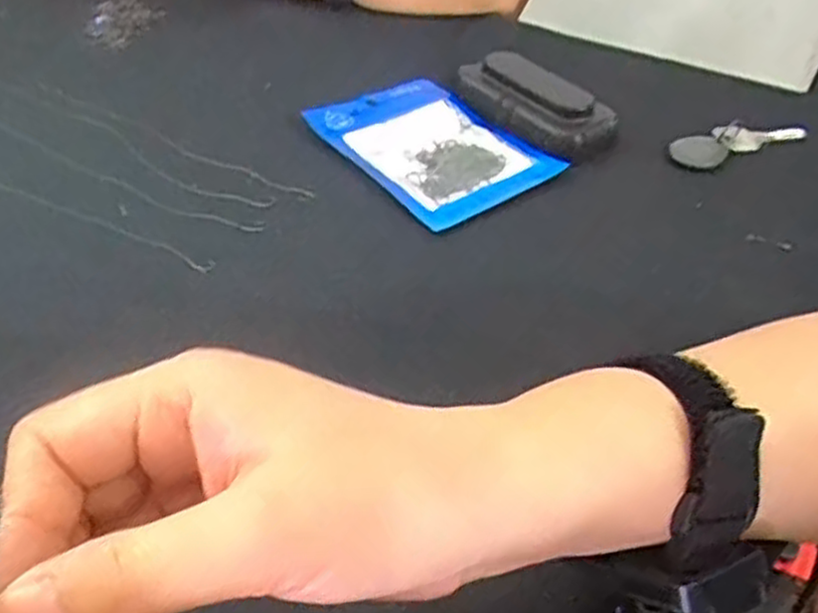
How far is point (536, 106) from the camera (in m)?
0.462
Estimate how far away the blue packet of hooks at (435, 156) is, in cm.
46.4
